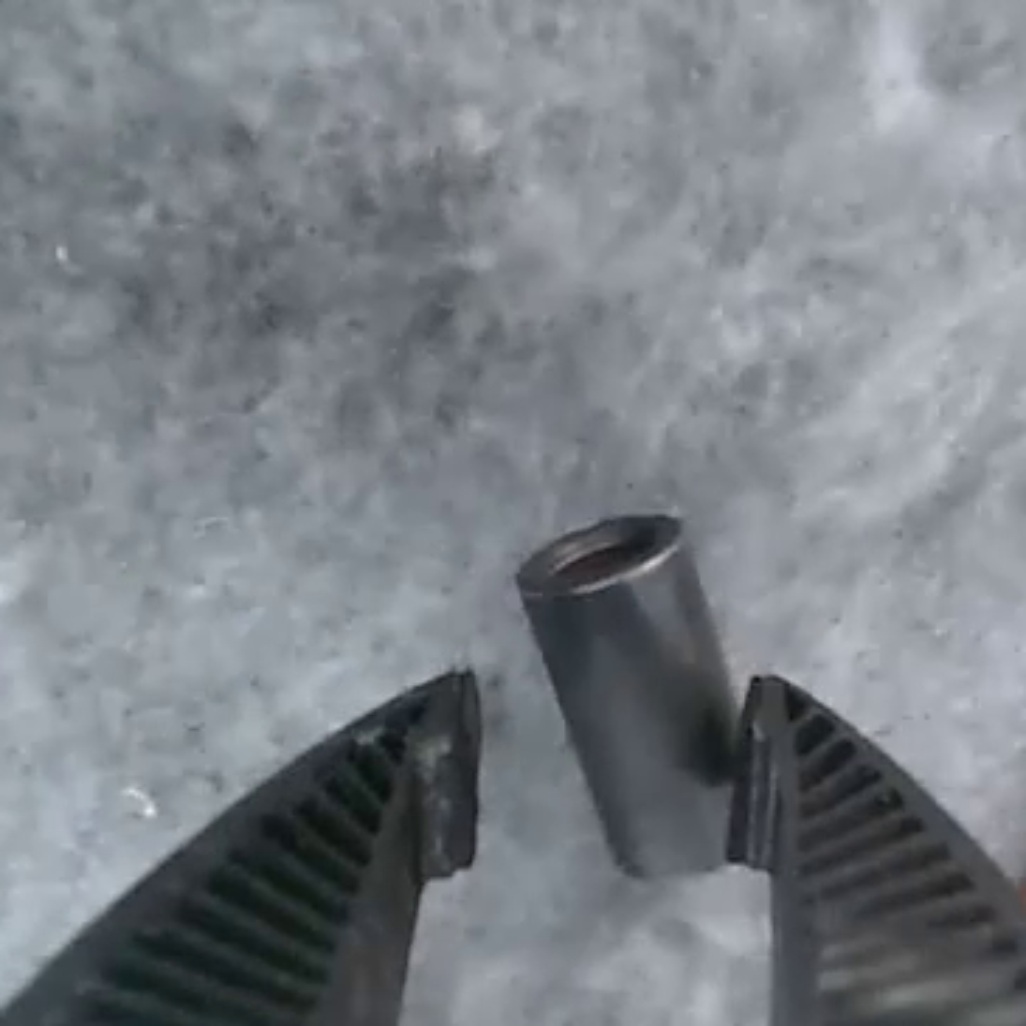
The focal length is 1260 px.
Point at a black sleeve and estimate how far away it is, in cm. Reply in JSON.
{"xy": [636, 760], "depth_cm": 12.3}
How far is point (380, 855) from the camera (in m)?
0.101
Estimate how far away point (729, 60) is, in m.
0.133
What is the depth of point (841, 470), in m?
0.146
